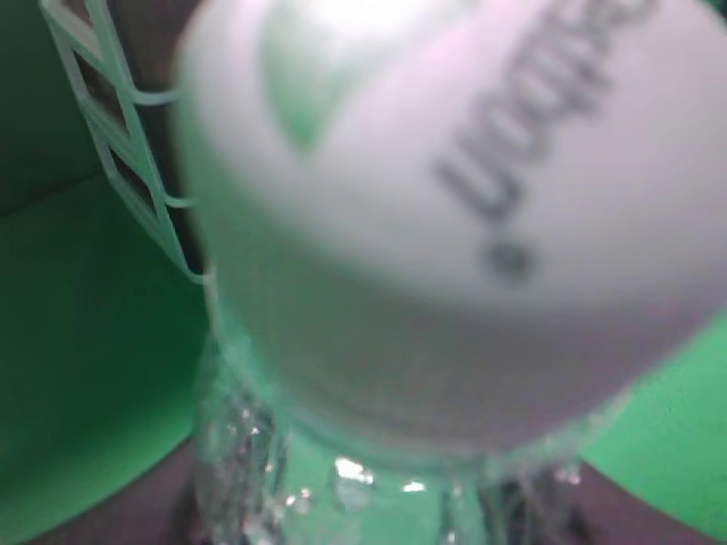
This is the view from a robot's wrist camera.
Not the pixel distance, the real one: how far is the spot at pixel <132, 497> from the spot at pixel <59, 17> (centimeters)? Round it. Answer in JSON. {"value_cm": 54}
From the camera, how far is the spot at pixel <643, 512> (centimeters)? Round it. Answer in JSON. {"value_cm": 7}
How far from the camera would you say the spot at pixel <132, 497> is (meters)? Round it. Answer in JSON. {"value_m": 0.07}
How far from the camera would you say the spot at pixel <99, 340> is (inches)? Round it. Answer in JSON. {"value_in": 19}
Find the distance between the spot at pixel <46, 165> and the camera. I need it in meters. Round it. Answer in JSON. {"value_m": 0.61}
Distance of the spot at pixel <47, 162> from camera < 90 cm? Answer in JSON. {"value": true}
